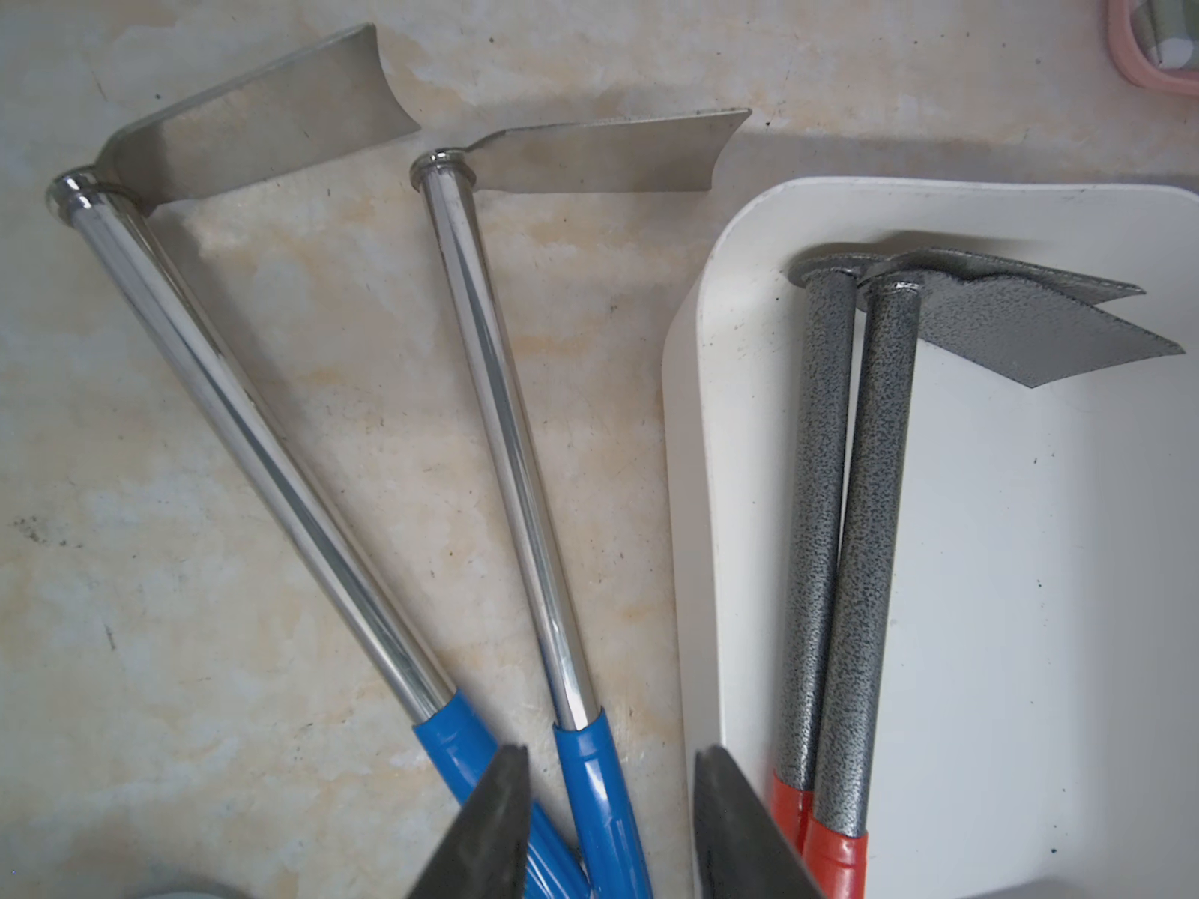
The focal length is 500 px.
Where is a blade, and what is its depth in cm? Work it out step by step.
Pixel: (313, 107)
Endpoints: (112, 182), (384, 79)
Span in the image = √((384 − 112)² + (182 − 79)²) = 291 px
Physical span ≈ 11.1 cm
Depth = focal length × physical span ÷ span in the image = 500 × 11.1 ÷ 291 = 19.1 cm
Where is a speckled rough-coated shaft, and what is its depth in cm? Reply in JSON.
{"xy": [892, 323], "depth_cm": 22.6}
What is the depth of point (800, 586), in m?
0.236
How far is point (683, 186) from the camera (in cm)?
25.1
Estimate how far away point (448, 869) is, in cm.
6.7
